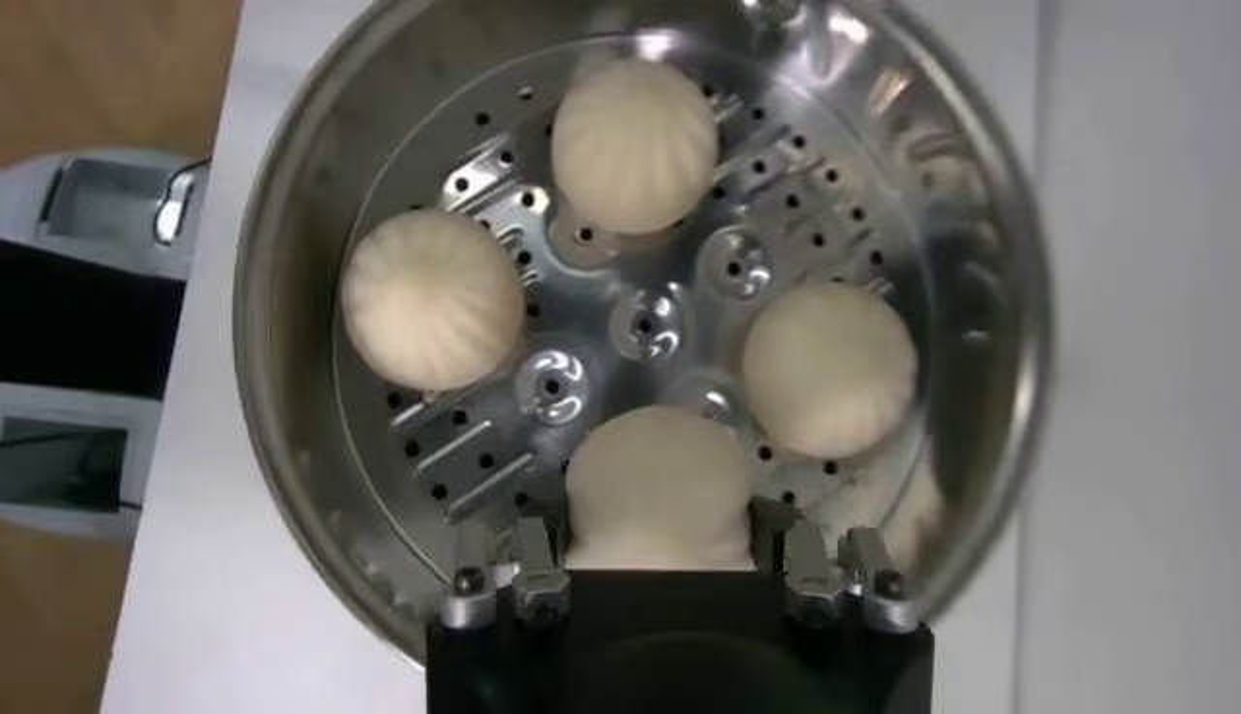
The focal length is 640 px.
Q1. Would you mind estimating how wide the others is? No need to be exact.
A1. 7 cm

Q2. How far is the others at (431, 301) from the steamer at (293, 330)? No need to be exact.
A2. 6 cm

